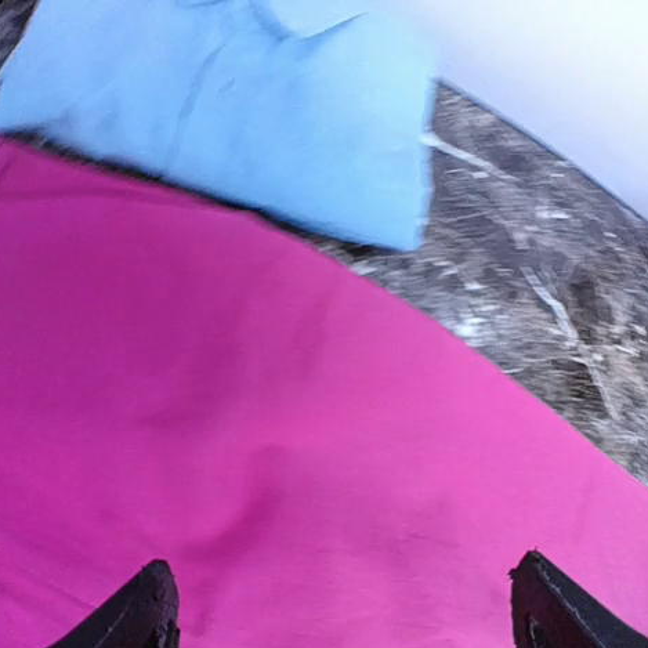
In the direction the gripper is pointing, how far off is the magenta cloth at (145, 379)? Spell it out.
Twelve centimetres
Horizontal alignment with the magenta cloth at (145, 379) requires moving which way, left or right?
Left
